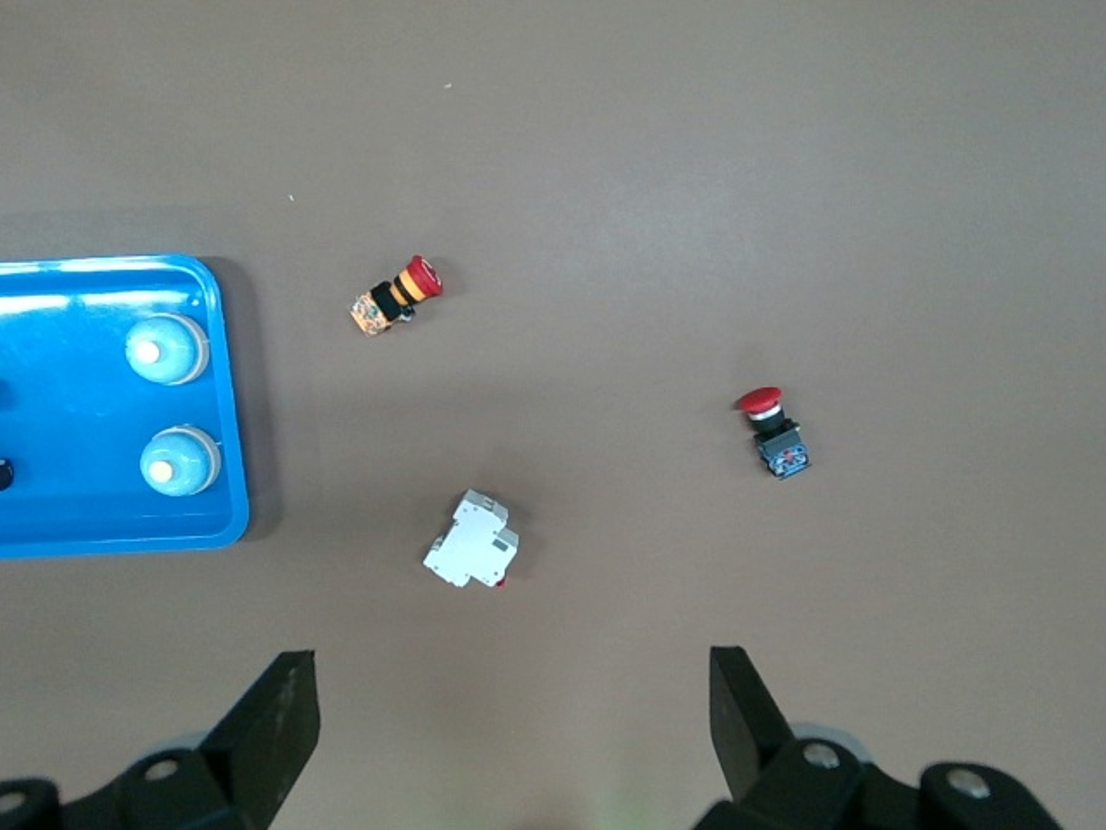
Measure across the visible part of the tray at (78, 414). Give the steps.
True size ~ 26.5 cm
Edge pixels: (111, 257), (125, 553)
Apparent size = sqrt((125 - 111)**2 + (553 - 257)**2) = 296 px
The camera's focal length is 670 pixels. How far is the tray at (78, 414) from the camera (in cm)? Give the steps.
Distance from the camera = focal length * true size / apparent size = 670 * 26.5 / 296 = 60.0 cm
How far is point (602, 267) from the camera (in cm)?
59.3
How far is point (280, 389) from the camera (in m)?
0.614
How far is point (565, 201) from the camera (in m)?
0.583
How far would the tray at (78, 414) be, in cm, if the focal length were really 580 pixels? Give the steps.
Distance from the camera = focal length * true size / apparent size = 580 * 26.5 / 296 = 51.9 cm
